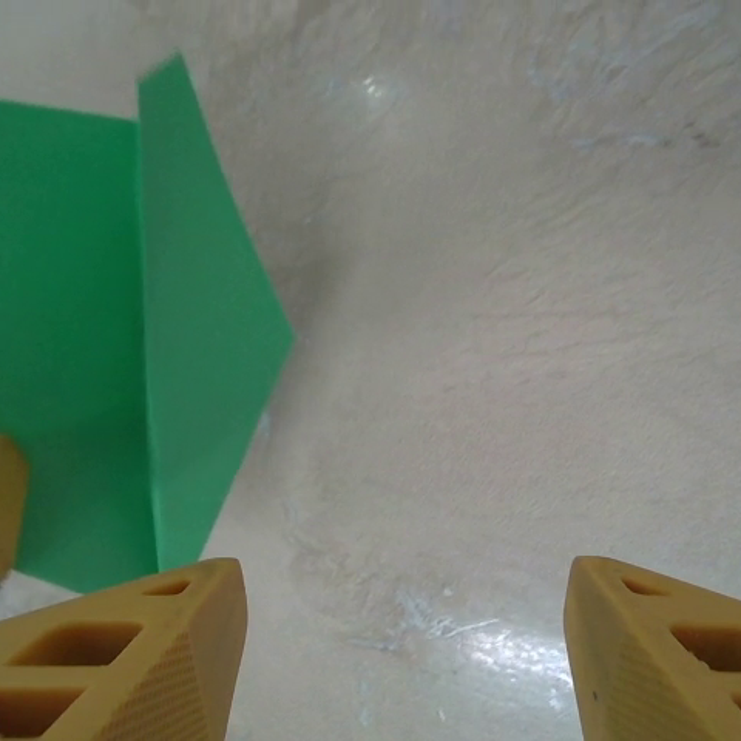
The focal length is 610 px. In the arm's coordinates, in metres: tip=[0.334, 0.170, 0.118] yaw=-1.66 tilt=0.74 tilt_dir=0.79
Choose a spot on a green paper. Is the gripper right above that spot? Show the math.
Green paper: at (99, 320)
Going straight down, the gripper lands at: (618, 473)
Offset right in the image ≈ -0.133 m
Offset up in the image ≈ 0.046 m
Image right, in the arm's axes = (cos(yaw), sin(yaw)) = (cos(-1.66), sin(-1.66)) = (-0.089, -0.996)
Image up, in the arm's axes = (-sin(yaw), cos(yaw)) = (0.996, -0.089)
Move = offset right × image right + offset up × image up = -0.133 × (-0.089, -0.996) + 0.046 × (0.996, -0.089) = (0.058, 0.128) m
New position = tip + move = (0.334, 0.170) + (0.058, 0.128) = (0.392, 0.298) m
Distance to move = √(0.058² + 0.128²) = 0.141 m
Lined up (within 0.02 m)? 0.141 ≥ 0.02, so no
